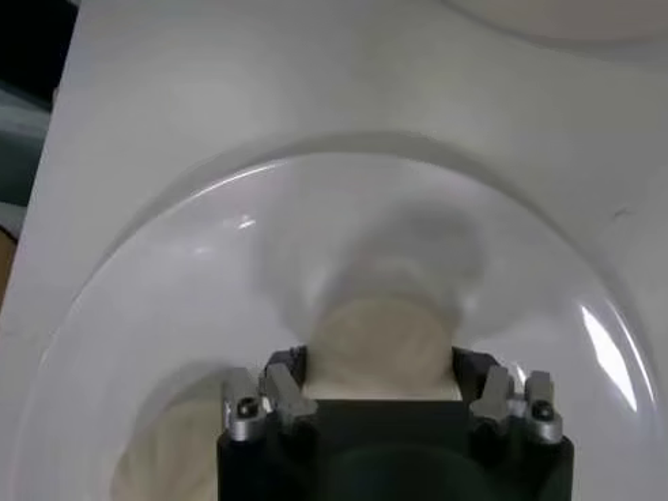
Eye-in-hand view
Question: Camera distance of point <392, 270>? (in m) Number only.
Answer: 0.242

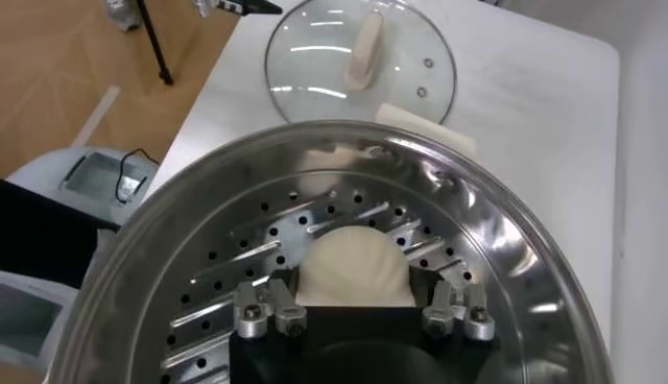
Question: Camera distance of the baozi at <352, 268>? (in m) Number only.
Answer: 0.236

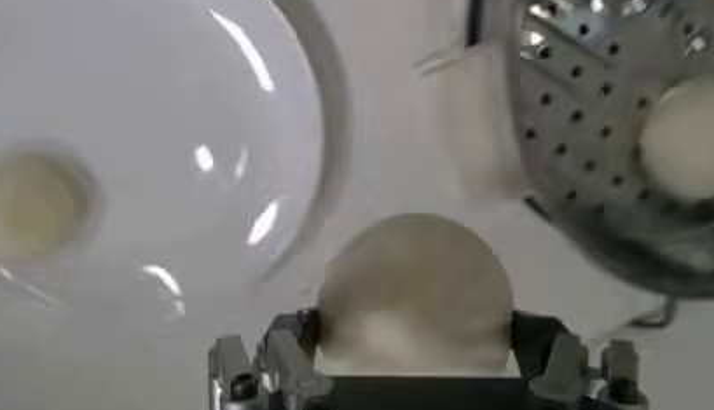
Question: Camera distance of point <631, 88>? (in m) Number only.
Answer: 0.355

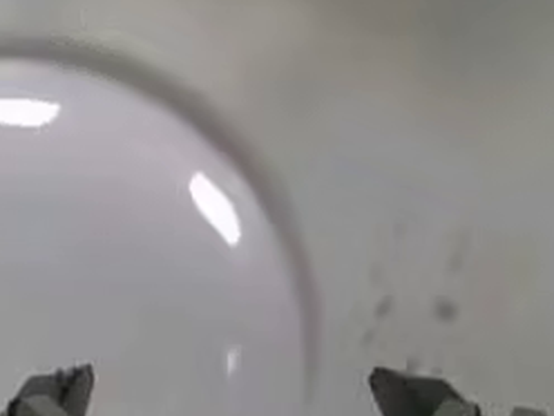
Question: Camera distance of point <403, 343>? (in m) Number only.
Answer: 0.457

